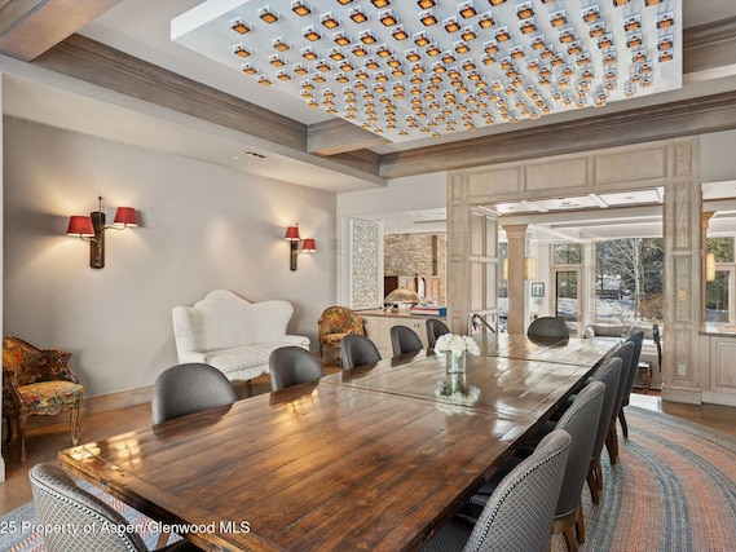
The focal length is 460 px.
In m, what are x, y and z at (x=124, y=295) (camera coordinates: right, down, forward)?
(-2.40, 0.19, 4.67)

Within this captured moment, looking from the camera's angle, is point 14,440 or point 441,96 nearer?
point 441,96

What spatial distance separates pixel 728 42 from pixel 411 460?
3.47m

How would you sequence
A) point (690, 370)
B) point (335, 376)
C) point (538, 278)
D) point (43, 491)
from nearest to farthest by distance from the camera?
point (43, 491) → point (335, 376) → point (690, 370) → point (538, 278)

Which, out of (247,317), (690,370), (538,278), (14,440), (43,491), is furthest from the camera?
(538,278)

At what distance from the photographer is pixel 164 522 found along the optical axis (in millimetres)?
1210

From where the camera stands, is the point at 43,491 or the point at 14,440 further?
the point at 14,440

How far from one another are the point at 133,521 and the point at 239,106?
353 cm

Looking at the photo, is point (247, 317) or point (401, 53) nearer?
point (401, 53)

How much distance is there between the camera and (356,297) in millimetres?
7264

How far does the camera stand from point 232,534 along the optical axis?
1082 mm

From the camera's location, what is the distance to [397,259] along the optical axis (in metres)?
11.1

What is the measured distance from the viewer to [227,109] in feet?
14.3

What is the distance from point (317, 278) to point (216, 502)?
5.67 meters

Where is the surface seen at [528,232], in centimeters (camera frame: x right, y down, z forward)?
(337, -92, 962)

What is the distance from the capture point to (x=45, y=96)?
3.45m

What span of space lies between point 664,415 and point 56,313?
552 cm

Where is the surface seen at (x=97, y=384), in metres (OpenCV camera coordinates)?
(-2.53, 1.02, 4.44)

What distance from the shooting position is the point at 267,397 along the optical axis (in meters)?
2.31

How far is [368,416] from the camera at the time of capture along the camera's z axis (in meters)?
1.97

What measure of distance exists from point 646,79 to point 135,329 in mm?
4790

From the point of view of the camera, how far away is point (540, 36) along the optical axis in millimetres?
2229

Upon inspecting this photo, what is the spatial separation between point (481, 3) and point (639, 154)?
11.8 feet
